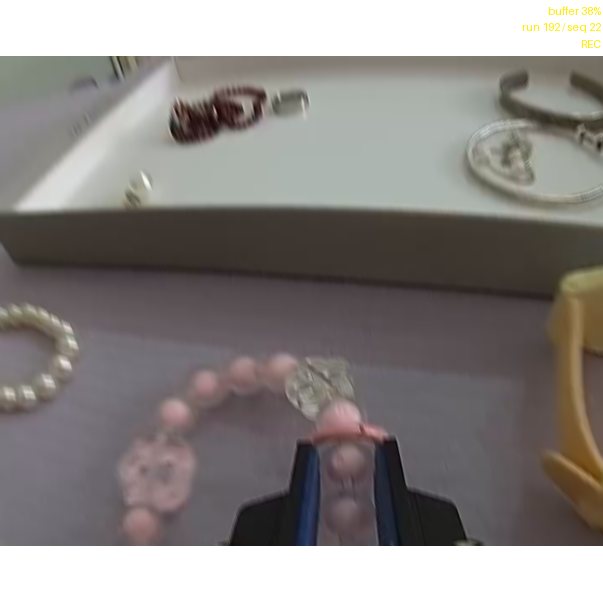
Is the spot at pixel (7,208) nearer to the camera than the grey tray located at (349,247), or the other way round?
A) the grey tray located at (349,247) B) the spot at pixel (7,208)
A
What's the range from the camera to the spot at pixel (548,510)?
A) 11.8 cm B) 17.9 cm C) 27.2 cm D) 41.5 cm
A
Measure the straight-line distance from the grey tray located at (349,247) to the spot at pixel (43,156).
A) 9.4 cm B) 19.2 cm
B
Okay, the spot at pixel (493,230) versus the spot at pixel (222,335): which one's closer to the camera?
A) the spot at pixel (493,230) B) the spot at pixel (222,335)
A
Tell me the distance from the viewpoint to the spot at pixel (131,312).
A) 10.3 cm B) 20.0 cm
B
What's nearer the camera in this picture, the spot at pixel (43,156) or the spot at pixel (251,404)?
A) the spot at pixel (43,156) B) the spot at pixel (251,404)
B
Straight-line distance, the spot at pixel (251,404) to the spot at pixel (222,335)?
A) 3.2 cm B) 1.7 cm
A
